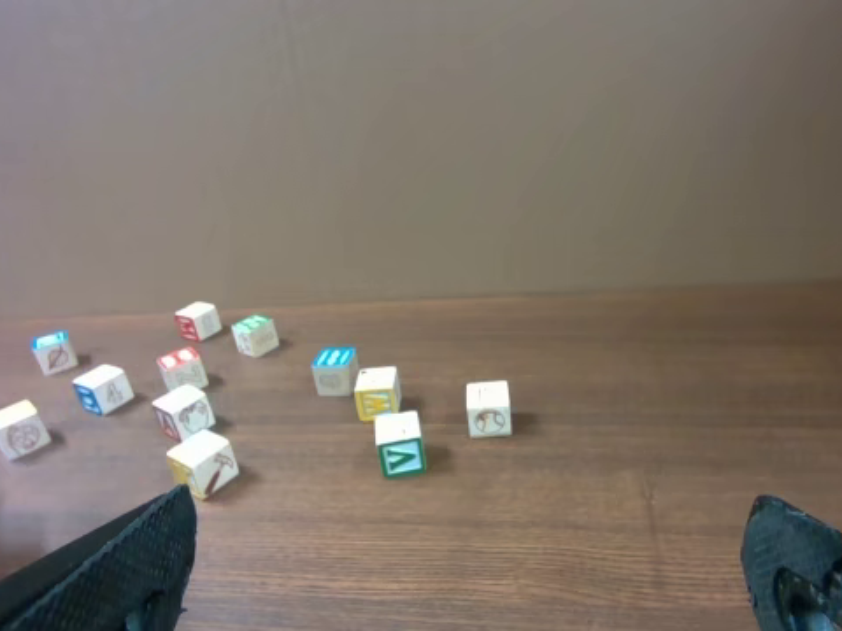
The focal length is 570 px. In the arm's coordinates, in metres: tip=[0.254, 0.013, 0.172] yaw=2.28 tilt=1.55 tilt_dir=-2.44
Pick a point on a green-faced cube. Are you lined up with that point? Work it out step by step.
Green-faced cube: pixel (399, 444)
Spot straight below the gripper: below the image
Gap right in the image ≈ -0.059 m
Gap up in the image ≈ 0.226 m
Image right, in the arm's axes = (cos(yaw), sin(yaw)) = (cos(2.28), sin(2.28)) = (-0.651, 0.759)
Image up, in the arm's axes = (-sin(yaw), cos(yaw)) = (-0.759, -0.651)
Move = gap right × image right + gap up × image up = -0.059 × (-0.651, 0.759) + 0.226 × (-0.759, -0.651) = (-0.133, -0.192) m
Goal = tip + move = (0.254, 0.013) + (-0.133, -0.192) = (0.121, -0.179) m
Distance to move = √((-0.133)² + (-0.192)²) = 0.234 m
Lined up (within 0.02 m)? 0.234 ≥ 0.02, so no
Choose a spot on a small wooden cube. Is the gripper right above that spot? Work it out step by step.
Small wooden cube: pixel (200, 458)
Spot straight below the gripper: below the image
Gap right in the image ≈ -0.188 m
Gap up in the image ≈ 0.221 m
Image right, in the arm's axes = (cos(yaw), sin(yaw)) = (cos(2.28), sin(2.28)) = (-0.651, 0.759)
Image up, in the arm's axes = (-sin(yaw), cos(yaw)) = (-0.759, -0.651)
Move = gap right × image right + gap up × image up = -0.188 × (-0.651, 0.759) + 0.221 × (-0.759, -0.651) = (-0.045, -0.287) m
Goal = tip + move = (0.254, 0.013) + (-0.045, -0.287) = (0.209, -0.274) m
Distance to move = √((-0.045)² + (-0.287)²) = 0.291 m
Lined up (within 0.02 m)? 0.291 ≥ 0.02, so no
